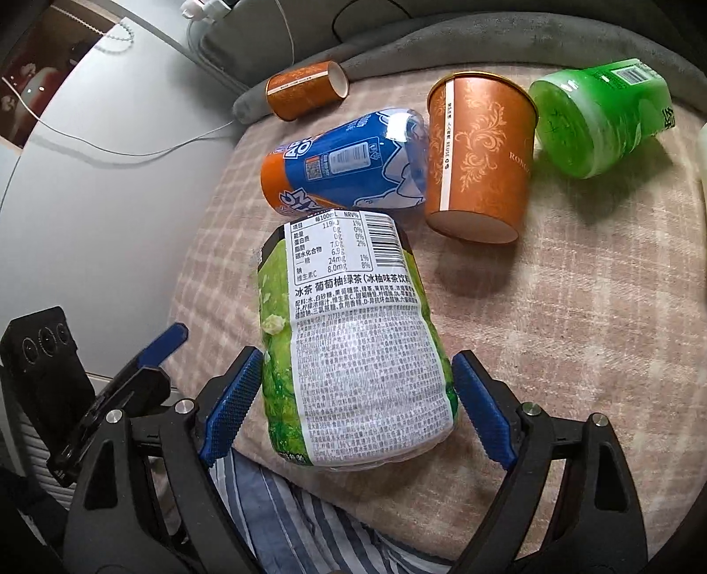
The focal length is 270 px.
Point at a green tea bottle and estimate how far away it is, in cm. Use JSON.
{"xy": [354, 349], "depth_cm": 8.4}
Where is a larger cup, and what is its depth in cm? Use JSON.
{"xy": [480, 159], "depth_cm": 10.4}
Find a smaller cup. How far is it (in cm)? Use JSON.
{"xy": [307, 91], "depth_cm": 25.0}
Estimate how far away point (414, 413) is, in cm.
7.9
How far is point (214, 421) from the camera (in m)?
0.063
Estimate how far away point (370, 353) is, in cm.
8.4
